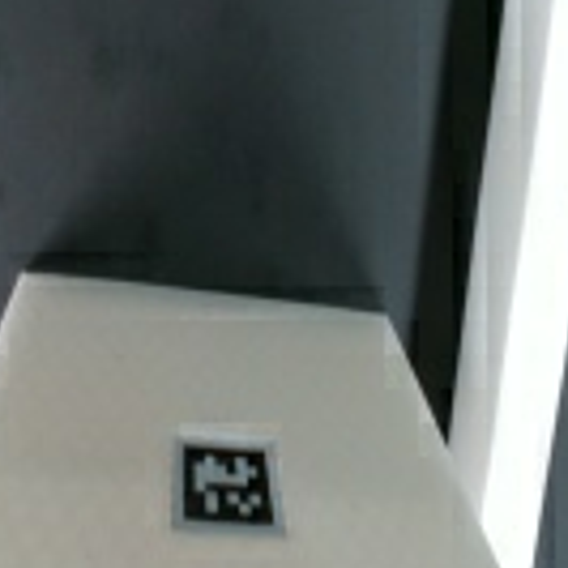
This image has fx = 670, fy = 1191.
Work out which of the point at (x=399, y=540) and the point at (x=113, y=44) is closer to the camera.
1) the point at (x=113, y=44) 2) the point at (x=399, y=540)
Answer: 2
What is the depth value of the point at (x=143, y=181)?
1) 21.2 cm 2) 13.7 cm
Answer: 1
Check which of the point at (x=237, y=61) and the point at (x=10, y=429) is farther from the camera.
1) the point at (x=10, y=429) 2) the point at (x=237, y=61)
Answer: 2
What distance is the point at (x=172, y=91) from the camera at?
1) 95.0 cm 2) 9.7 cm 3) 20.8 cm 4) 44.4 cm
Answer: 3
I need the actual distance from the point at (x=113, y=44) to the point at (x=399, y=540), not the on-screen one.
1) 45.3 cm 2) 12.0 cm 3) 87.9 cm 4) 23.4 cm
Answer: 2
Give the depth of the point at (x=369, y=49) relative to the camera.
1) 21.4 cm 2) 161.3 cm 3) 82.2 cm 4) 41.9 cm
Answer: 1
